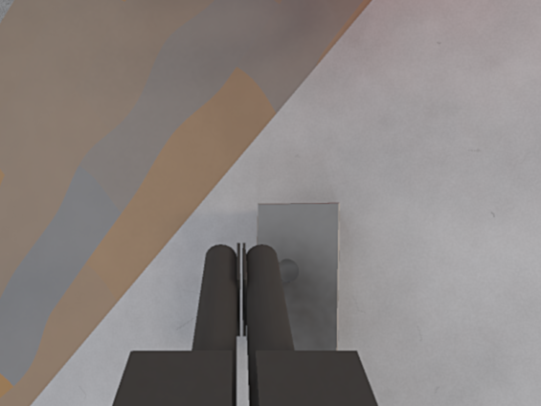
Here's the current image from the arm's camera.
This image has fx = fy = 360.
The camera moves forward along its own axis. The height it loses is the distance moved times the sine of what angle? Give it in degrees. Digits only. 77
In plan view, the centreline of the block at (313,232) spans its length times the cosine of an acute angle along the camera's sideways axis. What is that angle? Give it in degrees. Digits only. 89
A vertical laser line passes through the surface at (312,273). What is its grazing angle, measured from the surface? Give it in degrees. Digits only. 90
